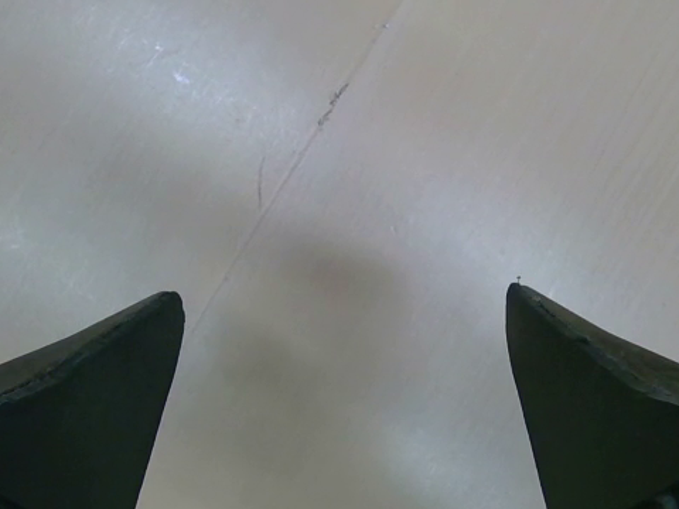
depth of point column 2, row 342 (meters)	0.216
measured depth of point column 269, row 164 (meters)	0.219
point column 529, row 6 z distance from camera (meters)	0.224
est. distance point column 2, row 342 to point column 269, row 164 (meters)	0.121
